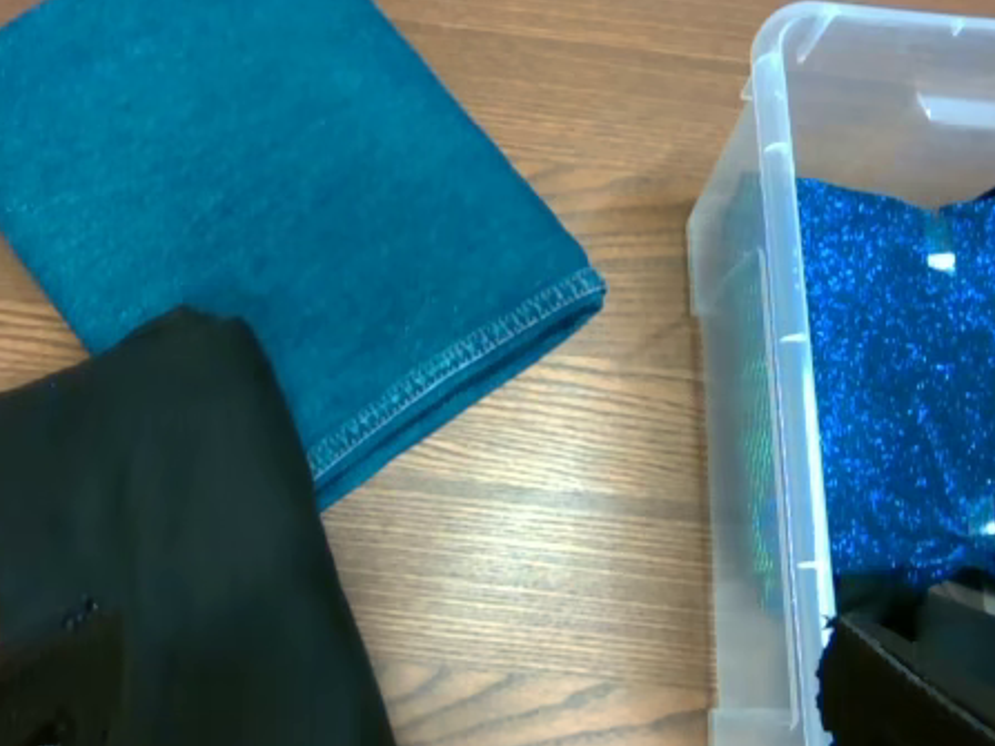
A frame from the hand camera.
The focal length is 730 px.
> Ignoring the half of the frame that the part of the blue cloth seen at (x=223, y=159) is missing from, which half remains to look at, left or right?
Left.
> Which direction of camera yaw, left or right, would bring the black cloth seen at (x=139, y=457) closer to the middle of the image?
Left.
